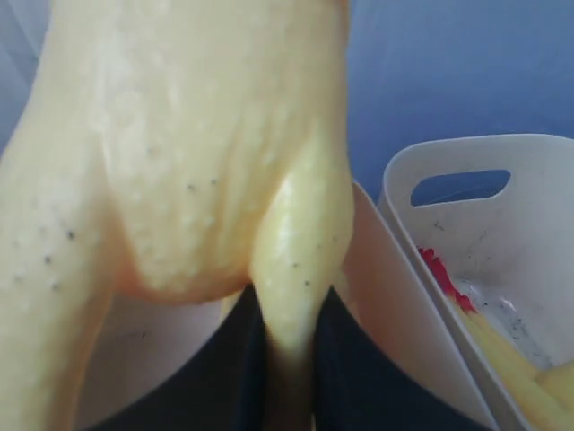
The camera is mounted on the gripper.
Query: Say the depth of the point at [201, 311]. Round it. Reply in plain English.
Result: I'd estimate 12 inches.
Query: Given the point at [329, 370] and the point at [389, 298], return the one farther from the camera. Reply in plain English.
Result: The point at [389, 298] is further.
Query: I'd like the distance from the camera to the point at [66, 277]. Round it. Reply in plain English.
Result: Around 4 inches.
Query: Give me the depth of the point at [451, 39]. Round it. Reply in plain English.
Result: Approximately 18 inches.
